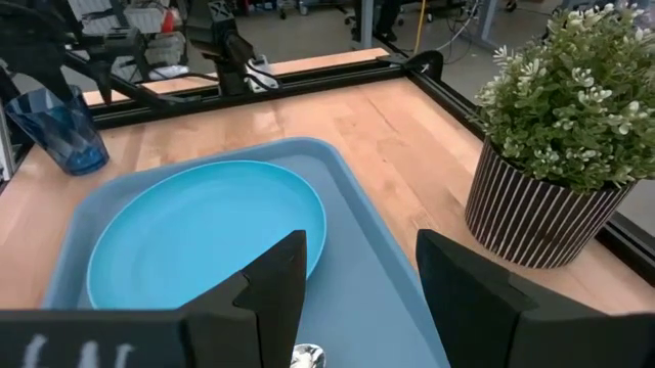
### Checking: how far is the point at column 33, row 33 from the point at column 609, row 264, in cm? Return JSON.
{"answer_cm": 67.7}

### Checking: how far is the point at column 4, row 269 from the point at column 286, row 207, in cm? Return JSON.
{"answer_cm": 32.1}

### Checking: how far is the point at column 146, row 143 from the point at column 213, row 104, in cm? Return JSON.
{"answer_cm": 13.6}

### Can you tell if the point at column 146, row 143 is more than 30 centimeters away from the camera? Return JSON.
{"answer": true}

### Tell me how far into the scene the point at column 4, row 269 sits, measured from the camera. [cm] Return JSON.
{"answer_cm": 36.7}

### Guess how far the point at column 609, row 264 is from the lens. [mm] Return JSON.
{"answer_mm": 338}

